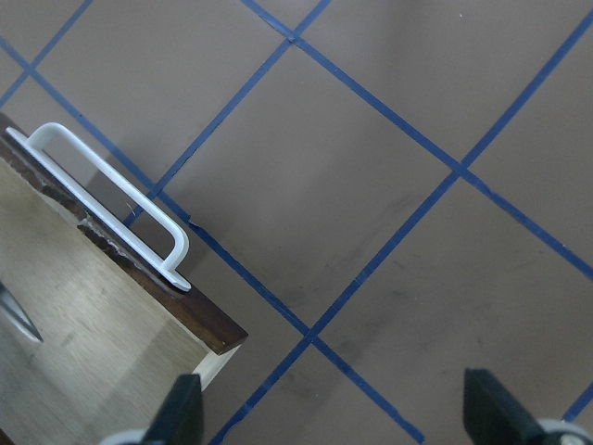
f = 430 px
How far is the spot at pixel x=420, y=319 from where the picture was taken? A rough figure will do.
45 cm
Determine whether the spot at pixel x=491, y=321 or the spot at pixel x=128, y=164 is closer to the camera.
the spot at pixel x=491, y=321
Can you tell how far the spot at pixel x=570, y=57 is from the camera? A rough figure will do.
45 cm
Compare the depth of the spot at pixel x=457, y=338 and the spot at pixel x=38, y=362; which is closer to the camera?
the spot at pixel x=38, y=362
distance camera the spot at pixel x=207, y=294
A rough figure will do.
48 cm
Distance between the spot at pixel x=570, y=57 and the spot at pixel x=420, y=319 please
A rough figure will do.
32 cm
